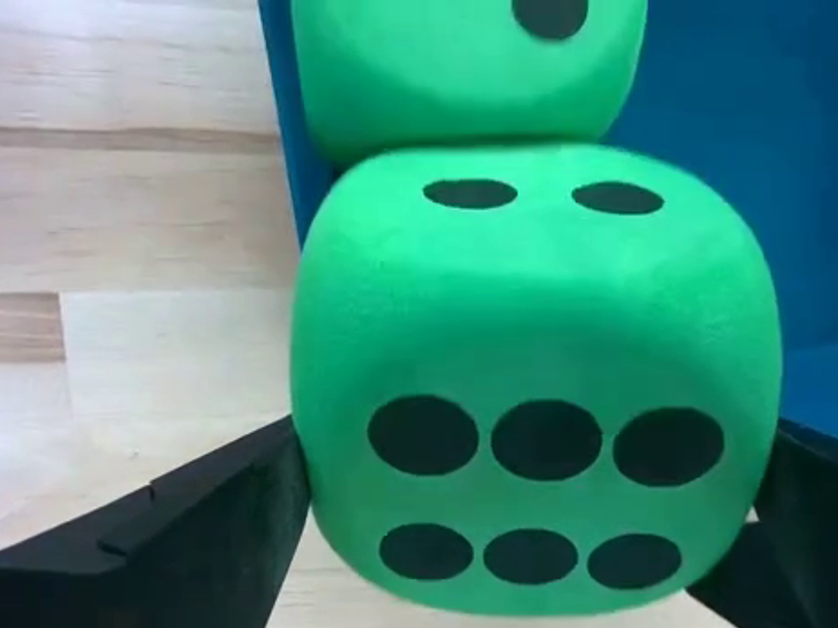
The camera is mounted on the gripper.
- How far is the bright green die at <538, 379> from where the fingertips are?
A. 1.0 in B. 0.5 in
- A. 1.0 in
